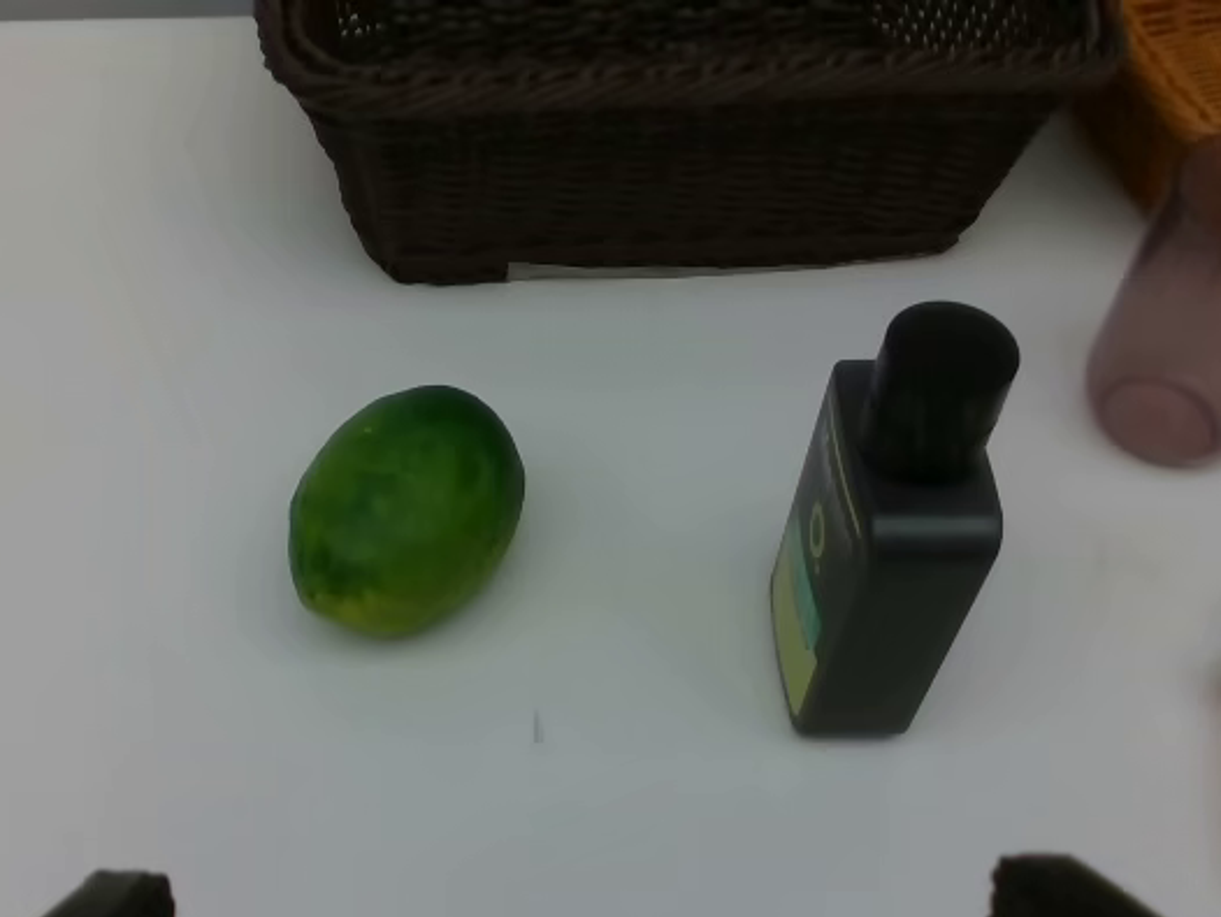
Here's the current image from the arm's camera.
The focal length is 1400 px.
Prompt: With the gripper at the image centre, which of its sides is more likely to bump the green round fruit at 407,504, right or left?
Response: left

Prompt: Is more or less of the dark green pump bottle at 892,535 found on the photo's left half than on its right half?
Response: less

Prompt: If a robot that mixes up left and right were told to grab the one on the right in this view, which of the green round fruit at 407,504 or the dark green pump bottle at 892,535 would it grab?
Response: the green round fruit

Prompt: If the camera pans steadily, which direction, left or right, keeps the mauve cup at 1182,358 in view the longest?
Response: right

